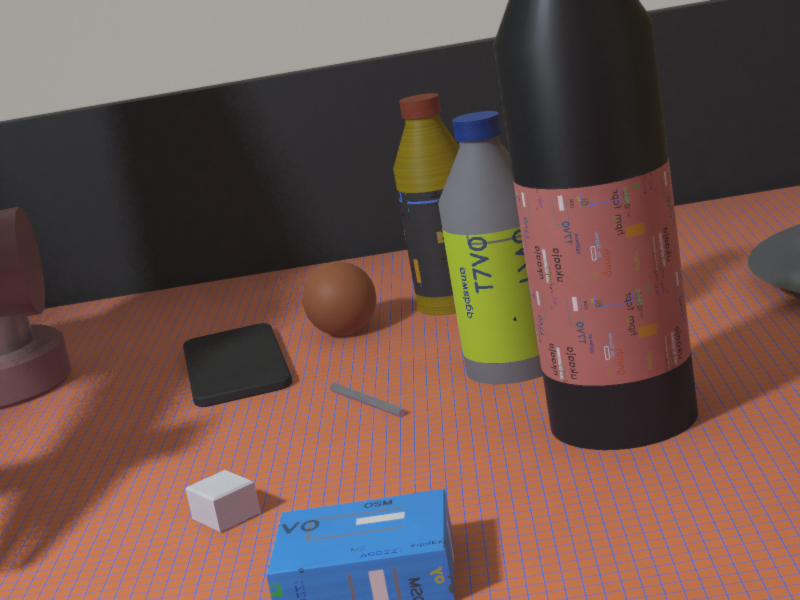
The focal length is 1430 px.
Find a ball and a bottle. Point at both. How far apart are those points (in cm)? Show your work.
Ball: at (339, 298), depth ≈ 106.9 cm
Bottle: at (421, 197), depth ≈ 108.1 cm
Difference across the image ≈ 9.8 cm
Depth difference = 108.1 - 106.9 = 1.2 cm
Straight-line distance = sqrt(difference across the image^2 + depth difference^2) = sqrt(9.8^2 + 1.2^2) = 9.9 cm
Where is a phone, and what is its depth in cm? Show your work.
Location: (235, 365)
Edge pixels: (188, 375), (281, 354)
Size in pixels = sqrt((281 - 188)^2 + (375 - 354)^2) = 95 px
True size ≈ 6.9 cm
Distance from the camera = focal length * true size / size in pixels = 1430 * 6.9 / 95 = 103.9 cm
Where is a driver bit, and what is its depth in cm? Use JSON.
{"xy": [367, 400], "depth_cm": 94.7}
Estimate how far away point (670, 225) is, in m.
0.797
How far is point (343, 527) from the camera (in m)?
0.713
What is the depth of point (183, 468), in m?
0.900
